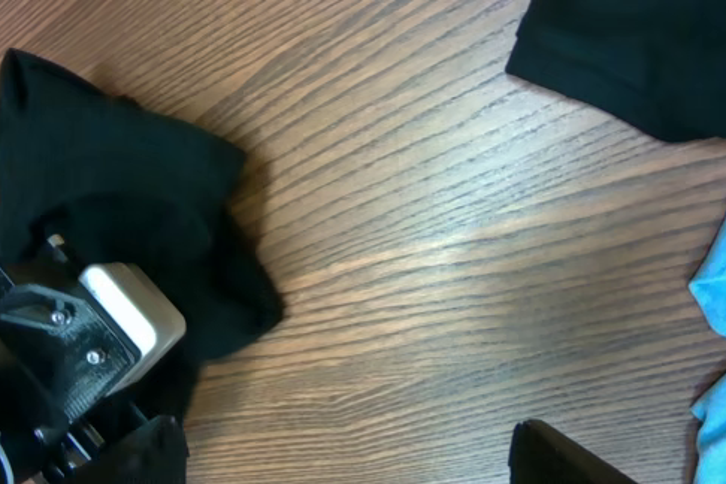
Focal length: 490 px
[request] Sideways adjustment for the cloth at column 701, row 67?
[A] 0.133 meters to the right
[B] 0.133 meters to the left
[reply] [A]
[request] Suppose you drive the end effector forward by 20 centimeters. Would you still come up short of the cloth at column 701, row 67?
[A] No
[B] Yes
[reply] [A]
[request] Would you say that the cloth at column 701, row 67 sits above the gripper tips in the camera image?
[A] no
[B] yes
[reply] [B]
